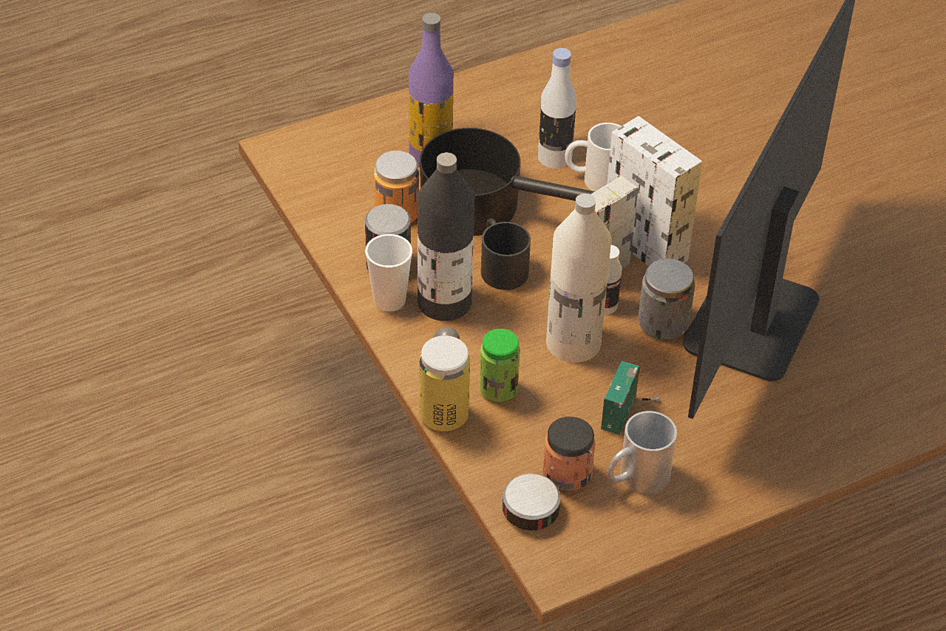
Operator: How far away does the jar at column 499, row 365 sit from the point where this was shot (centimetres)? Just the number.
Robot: 293
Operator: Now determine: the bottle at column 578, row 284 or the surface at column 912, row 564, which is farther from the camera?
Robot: surface at column 912, row 564
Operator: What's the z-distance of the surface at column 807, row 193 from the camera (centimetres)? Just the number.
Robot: 321
